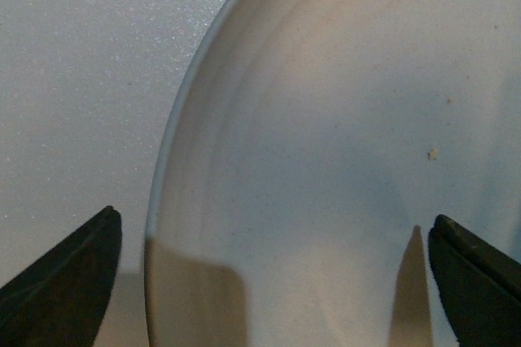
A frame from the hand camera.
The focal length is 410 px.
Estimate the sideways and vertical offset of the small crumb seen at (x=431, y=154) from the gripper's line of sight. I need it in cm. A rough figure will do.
4 centimeters to the right; 1 centimeter up
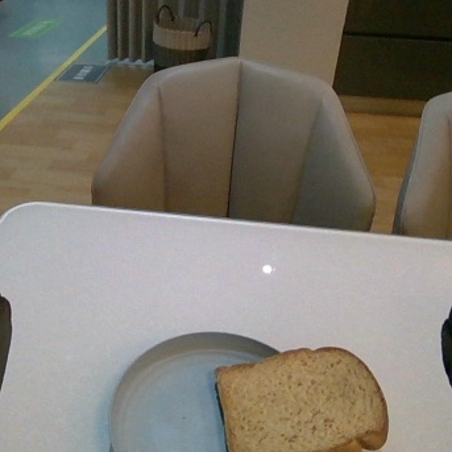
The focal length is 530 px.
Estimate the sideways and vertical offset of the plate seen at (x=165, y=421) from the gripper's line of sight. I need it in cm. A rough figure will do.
2 centimeters to the left; 34 centimeters down
